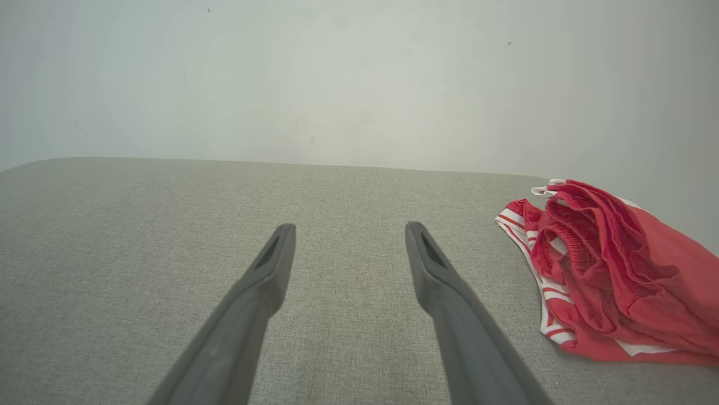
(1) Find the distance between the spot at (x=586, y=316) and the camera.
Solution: Roughly 203 mm
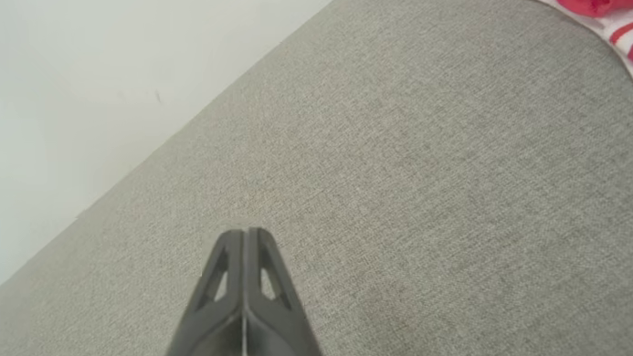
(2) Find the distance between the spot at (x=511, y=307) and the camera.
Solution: Roughly 157 mm
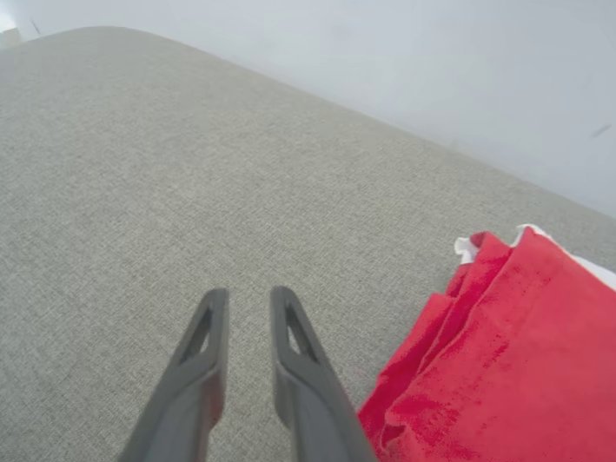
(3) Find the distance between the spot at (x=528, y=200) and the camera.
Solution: Roughly 308 mm
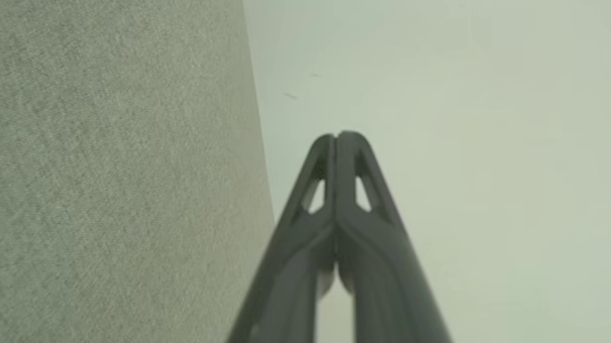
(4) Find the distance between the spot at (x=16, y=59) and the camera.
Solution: Roughly 179 mm
